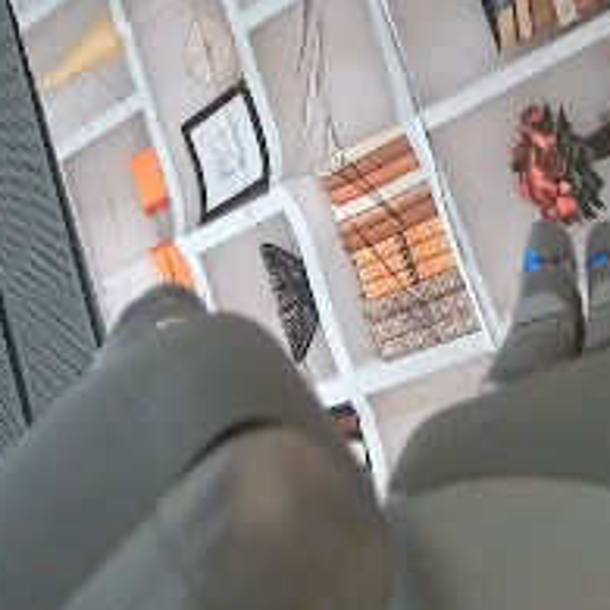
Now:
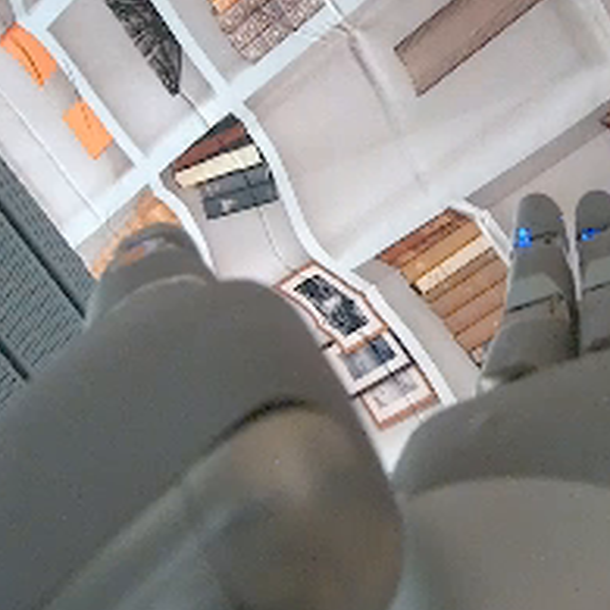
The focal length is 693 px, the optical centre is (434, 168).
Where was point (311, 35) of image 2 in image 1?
[456, 354]
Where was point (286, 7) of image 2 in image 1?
[438, 317]
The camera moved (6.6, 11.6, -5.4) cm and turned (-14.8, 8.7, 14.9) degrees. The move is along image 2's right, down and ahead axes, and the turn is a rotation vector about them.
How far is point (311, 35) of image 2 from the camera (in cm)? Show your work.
In image 1: (456, 354)
Lens distortion: small, but non-square pixels can throw off triangulation
Depth by eye: about 68.9 cm
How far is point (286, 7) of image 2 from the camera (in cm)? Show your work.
In image 1: (438, 317)
Lens distortion: small, but non-square pixels can throw off triangulation
Depth by eye: about 68.4 cm
